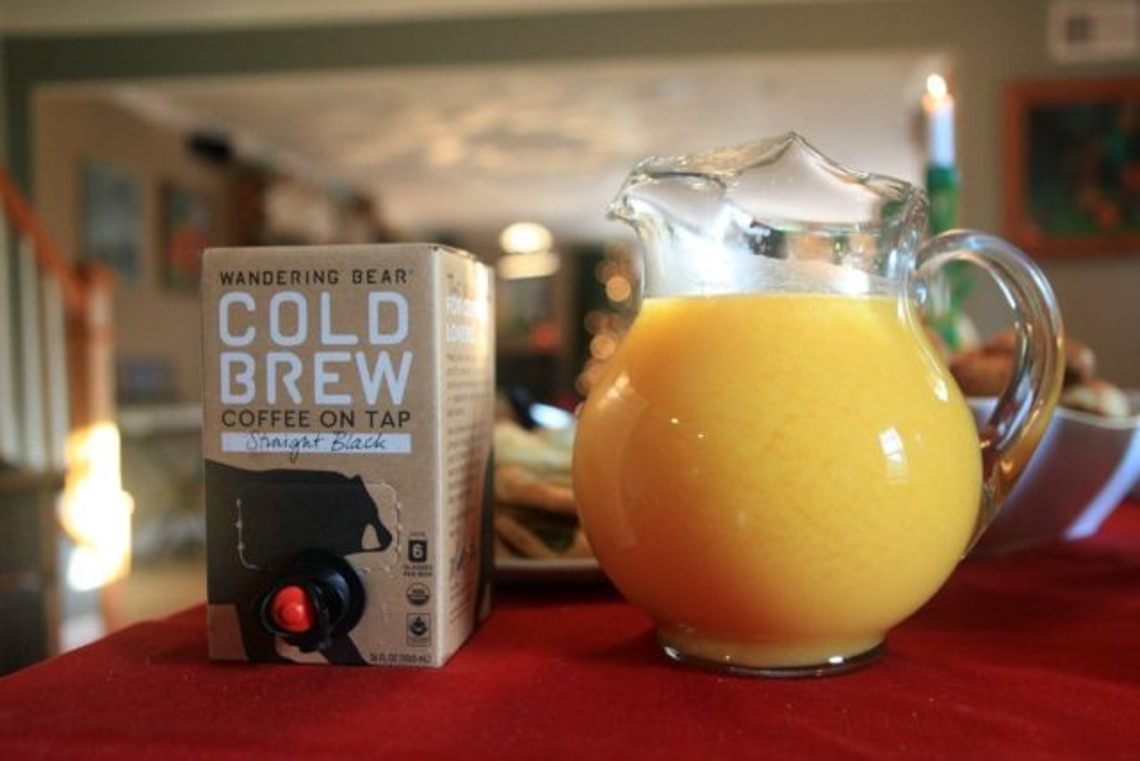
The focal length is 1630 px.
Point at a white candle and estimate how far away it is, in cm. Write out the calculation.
Pixel: (939, 122)
Edge pixels: (936, 75), (944, 166)
Size in pixels = sqrt((944 - 936)**2 + (166 - 75)**2) = 91 px
Real size ~ 6.2 cm
Depth = focal length * real size / size in pixels = 1630 * 6.2 / 91 = 111.1 cm
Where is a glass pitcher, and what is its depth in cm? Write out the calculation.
Pixel: (793, 412)
Edge pixels: (766, 674), (820, 155)
Size in pixels = sqrt((820 - 766)**2 + (674 - 155)**2) = 522 px
Real size ~ 22.5 cm
Depth = focal length * real size / size in pixels = 1630 * 22.5 / 522 = 70.3 cm
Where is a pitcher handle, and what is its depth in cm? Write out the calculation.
Pixel: (1028, 355)
Edge pixels: (993, 519), (996, 237)
Size in pixels = sqrt((996 - 993)**2 + (519 - 237)**2) = 282 px
Real size ~ 13.0 cm
Depth = focal length * real size / size in pixels = 1630 * 13.0 / 282 = 75.1 cm
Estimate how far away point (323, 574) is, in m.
0.71
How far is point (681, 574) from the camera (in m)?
0.70
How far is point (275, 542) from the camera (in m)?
0.72
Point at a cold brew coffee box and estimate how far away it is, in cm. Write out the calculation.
Pixel: (348, 451)
Edge pixels: (344, 662), (348, 248)
Size in pixels = sqrt((348 - 344)**2 + (662 - 248)**2) = 414 px
Real size ~ 18.4 cm
Depth = focal length * real size / size in pixels = 1630 * 18.4 / 414 = 72.4 cm
